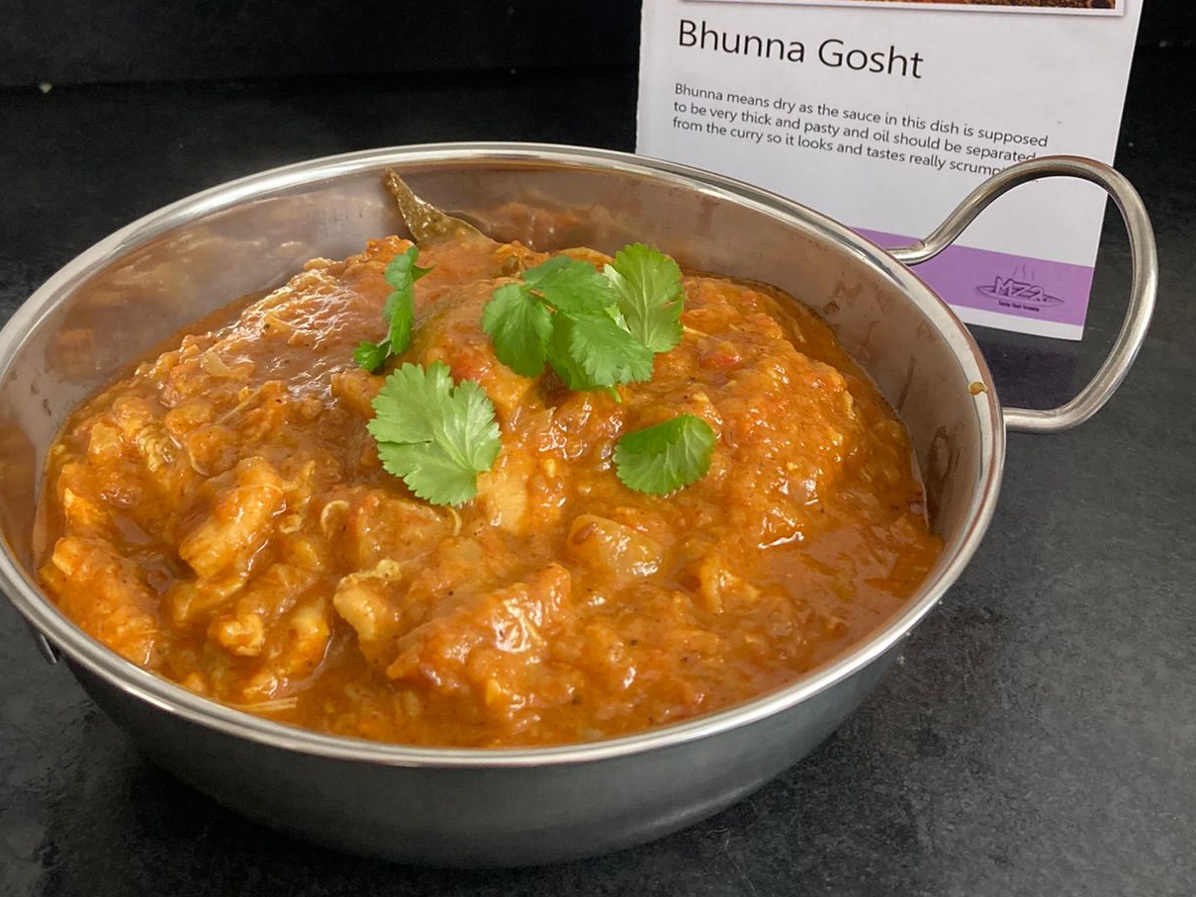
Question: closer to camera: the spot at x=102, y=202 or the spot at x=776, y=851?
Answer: the spot at x=776, y=851

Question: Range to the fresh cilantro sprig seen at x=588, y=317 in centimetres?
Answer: 40.9cm

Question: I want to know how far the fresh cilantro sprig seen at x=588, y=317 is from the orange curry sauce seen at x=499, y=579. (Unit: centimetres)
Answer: 5.3cm

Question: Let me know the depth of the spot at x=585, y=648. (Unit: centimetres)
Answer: 37.2cm

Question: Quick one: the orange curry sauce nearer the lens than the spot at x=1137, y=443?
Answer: yes

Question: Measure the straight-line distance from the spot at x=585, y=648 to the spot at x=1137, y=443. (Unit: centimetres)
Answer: 15.6cm

